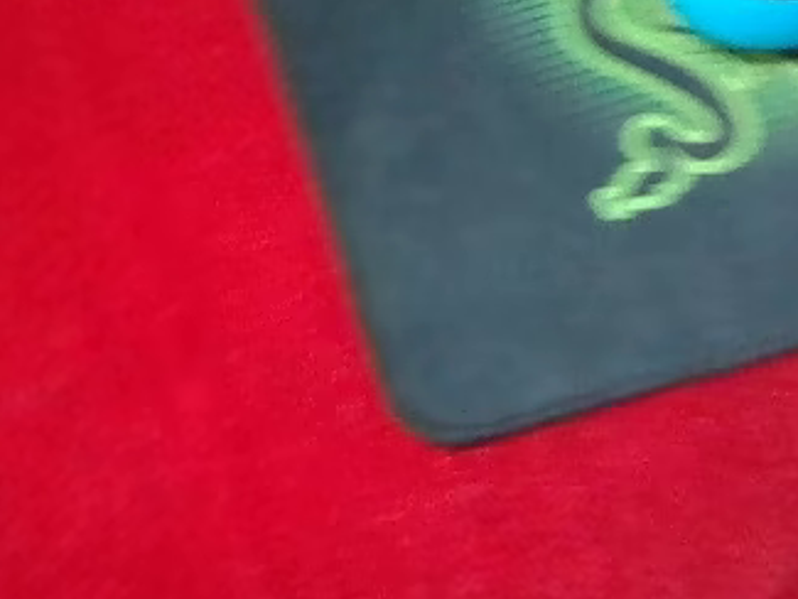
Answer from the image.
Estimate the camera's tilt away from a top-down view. approximately 18°
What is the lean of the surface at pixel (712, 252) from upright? approximately 89°
